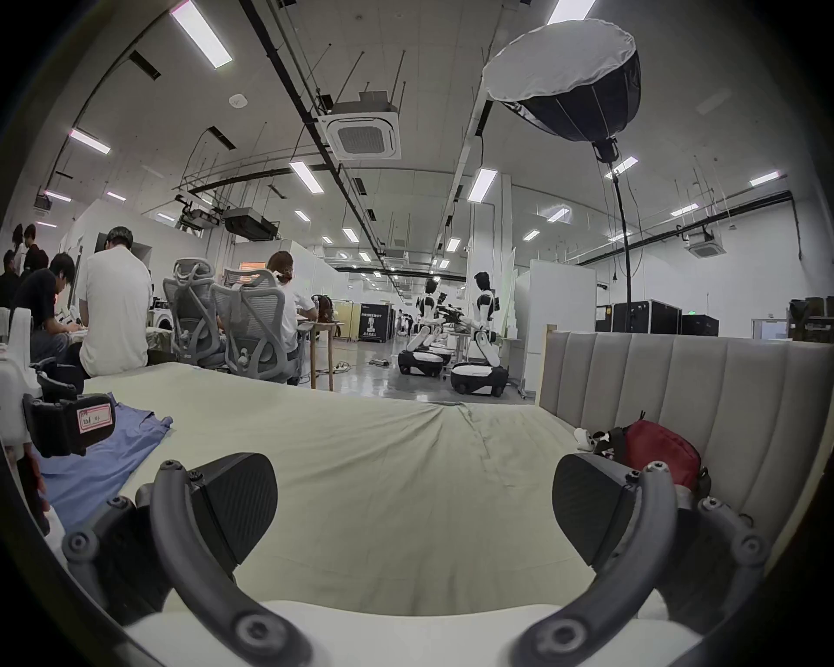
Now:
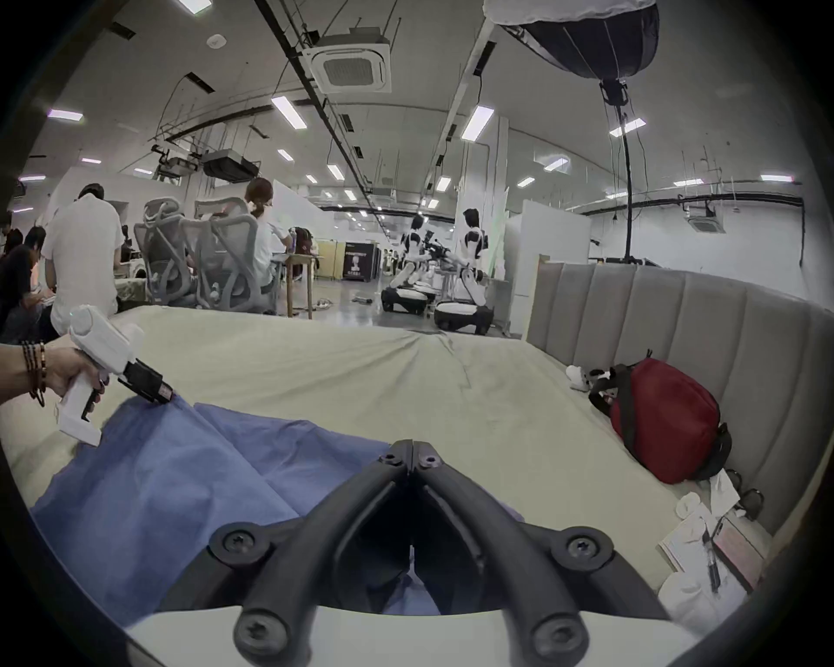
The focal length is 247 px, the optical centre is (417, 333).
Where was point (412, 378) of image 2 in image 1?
[439, 452]
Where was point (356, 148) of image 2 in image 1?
[369, 211]
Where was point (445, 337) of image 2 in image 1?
[465, 409]
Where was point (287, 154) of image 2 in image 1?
[304, 215]
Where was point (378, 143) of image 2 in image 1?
[390, 206]
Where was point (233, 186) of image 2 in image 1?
[253, 244]
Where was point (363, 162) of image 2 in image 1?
[376, 224]
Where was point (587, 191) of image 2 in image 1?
[590, 237]
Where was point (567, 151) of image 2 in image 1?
[568, 200]
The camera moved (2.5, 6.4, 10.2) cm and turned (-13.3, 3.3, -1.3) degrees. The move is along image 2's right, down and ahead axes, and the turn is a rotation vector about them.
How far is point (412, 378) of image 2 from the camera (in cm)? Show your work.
Same point in image 1: (439, 452)
Lens distortion: too large to triangulate
Depth by eye: about 53.9 cm
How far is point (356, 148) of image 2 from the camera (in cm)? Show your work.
Same point in image 1: (369, 211)
Lens distortion: too large to triangulate
Depth by eye: about 620.5 cm
